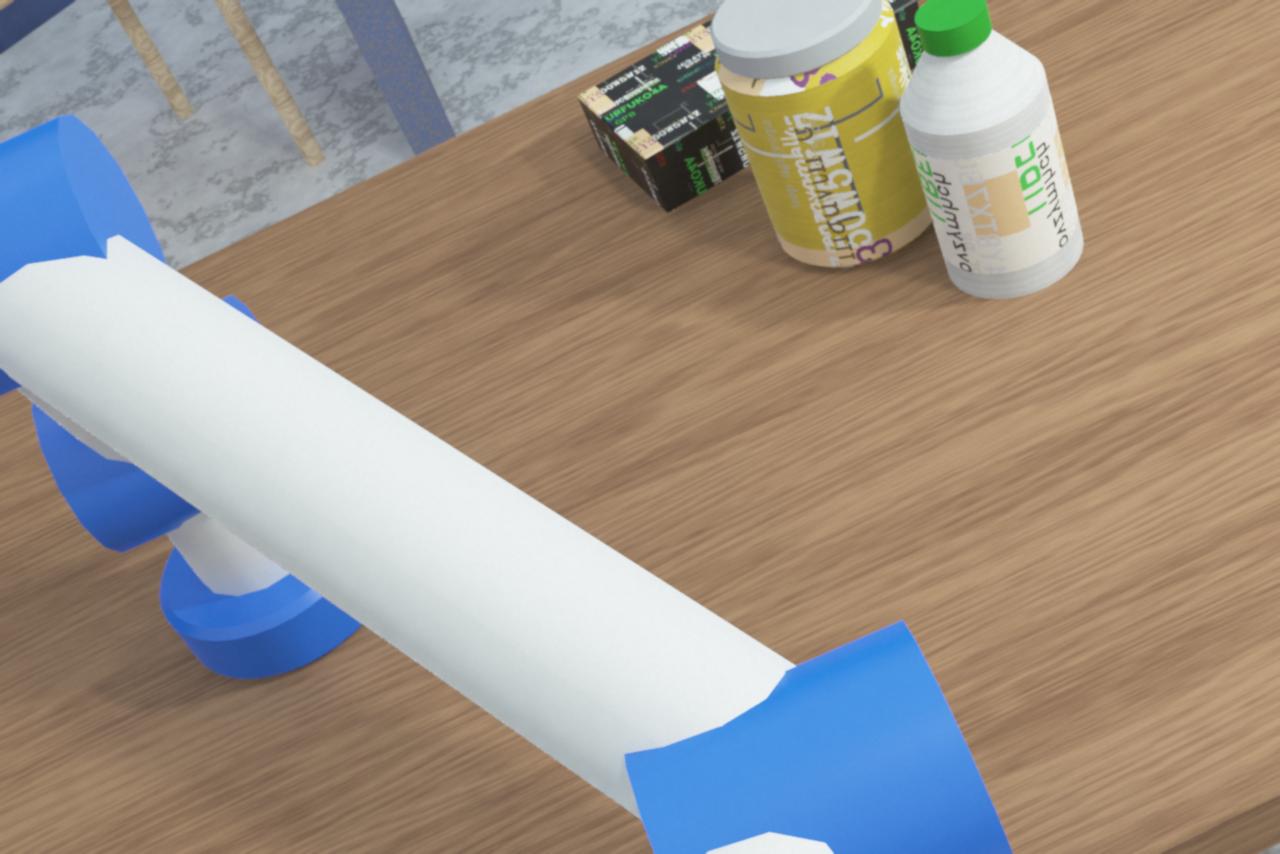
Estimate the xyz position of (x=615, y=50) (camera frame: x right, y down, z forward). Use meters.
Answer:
(-0.034, -0.520, 2.447)

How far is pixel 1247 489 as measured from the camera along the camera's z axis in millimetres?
678

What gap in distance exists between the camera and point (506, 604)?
1.706ft

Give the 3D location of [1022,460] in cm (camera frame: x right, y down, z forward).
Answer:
(15.7, 1.4, 72.9)

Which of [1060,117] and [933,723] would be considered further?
[1060,117]

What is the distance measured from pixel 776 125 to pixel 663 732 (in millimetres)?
383

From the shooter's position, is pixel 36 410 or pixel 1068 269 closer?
pixel 36 410

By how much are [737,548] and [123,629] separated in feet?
1.019

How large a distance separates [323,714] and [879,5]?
398 millimetres

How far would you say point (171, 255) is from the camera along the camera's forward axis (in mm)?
2462

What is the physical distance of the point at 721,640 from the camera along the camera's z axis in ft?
1.686

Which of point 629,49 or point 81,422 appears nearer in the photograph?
point 81,422

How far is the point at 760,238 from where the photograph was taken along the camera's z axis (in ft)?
2.961

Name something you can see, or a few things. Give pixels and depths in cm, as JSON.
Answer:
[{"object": "jar", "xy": [823, 124], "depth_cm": 79.8}]

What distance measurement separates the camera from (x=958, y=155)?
2.476ft

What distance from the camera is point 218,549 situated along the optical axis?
2.508 feet

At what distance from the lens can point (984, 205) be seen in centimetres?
77.0

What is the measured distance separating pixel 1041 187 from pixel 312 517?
37.8 centimetres
